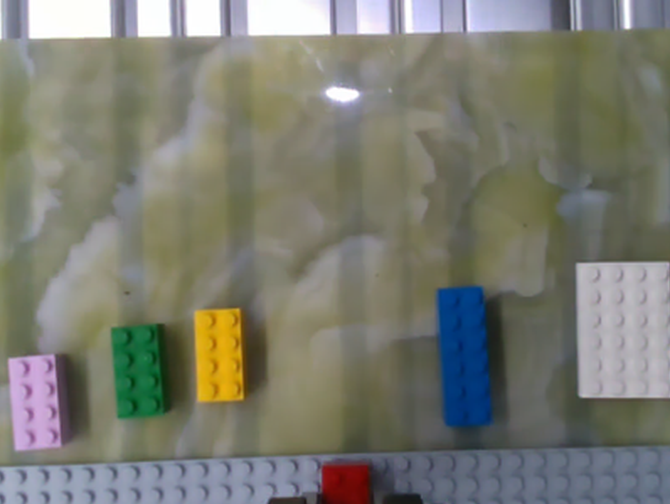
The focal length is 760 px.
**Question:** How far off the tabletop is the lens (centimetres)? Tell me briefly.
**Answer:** It's 27.3 cm up.

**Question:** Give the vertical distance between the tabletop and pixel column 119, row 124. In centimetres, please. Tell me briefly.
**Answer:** It's 0.0 cm up.

